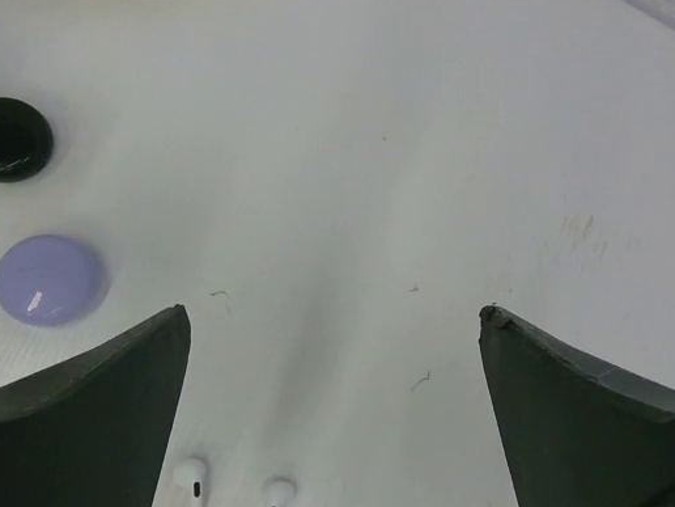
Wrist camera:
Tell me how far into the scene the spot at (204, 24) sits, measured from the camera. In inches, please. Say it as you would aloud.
fourteen inches

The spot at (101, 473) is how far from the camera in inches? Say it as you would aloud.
four inches

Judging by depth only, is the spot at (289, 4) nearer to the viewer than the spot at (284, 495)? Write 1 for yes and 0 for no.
0

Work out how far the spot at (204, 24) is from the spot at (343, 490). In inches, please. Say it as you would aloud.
twelve inches

